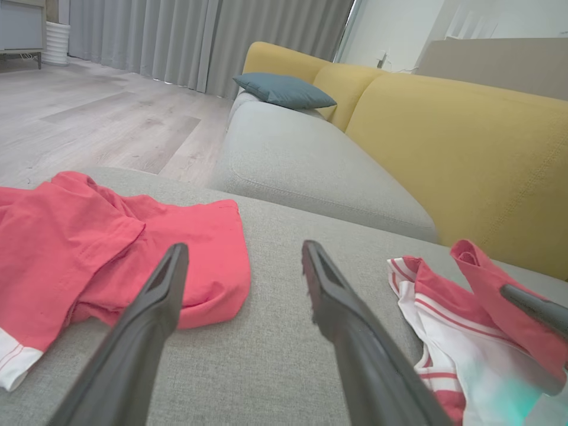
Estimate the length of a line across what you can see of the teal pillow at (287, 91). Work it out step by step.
Real span ~ 64.4 cm
Edge pixels: (233, 78), (335, 103)
Span in the image = sqrt((335 - 233)**2 + (103 - 78)**2) = 105 px
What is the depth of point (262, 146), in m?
0.783
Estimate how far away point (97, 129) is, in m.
1.556
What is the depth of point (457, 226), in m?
0.698
